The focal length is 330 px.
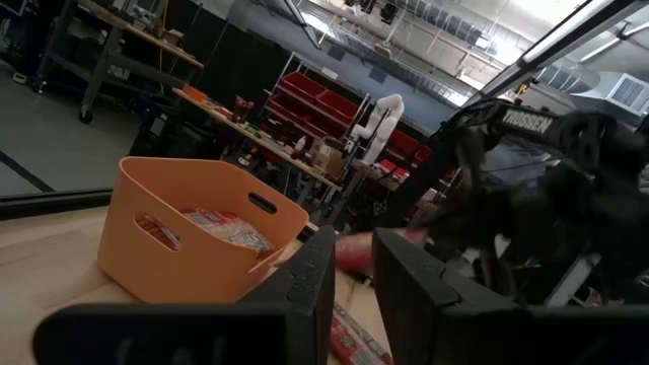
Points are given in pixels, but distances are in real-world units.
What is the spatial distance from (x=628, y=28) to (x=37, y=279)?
11.432ft

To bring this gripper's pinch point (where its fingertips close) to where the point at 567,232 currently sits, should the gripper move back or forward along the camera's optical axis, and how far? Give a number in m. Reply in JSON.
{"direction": "forward", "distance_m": 0.212}

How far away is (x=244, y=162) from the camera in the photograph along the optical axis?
320.5cm

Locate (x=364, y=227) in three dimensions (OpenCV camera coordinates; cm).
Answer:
(8.7, 9.7, 75.2)

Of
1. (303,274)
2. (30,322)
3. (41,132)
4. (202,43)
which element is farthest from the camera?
(202,43)

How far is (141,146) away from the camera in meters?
3.048

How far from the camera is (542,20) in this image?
2651 mm

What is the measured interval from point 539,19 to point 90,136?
394.2cm

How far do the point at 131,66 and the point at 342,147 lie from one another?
235.8 centimetres

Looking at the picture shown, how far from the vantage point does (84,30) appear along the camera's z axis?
3325 mm

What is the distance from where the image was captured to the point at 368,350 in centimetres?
47.2

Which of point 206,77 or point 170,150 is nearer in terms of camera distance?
point 170,150

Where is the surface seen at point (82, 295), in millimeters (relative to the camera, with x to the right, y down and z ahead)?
(-242, 110, 322)

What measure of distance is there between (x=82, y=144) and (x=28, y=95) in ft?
3.113

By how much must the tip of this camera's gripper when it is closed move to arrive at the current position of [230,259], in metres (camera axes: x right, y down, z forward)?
(-0.108, 0.056, 0.225)

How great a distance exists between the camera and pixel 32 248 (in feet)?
1.120

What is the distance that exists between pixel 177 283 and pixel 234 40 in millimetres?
4599

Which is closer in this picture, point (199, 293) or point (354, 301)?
point (199, 293)

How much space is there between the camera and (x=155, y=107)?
10.327 feet

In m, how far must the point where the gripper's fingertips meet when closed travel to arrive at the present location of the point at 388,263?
0.026

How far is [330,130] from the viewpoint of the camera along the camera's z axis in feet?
12.486

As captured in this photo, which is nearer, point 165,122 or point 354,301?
point 354,301

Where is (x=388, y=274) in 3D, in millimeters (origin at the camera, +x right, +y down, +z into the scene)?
(16, 23, 85)

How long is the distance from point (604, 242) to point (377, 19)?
4021 millimetres

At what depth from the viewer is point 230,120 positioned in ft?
10.154

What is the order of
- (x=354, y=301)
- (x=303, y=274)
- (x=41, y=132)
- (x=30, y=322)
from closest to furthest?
(x=303, y=274), (x=30, y=322), (x=354, y=301), (x=41, y=132)

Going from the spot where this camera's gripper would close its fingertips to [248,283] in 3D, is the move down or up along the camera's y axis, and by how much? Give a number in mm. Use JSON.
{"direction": "down", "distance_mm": 96}
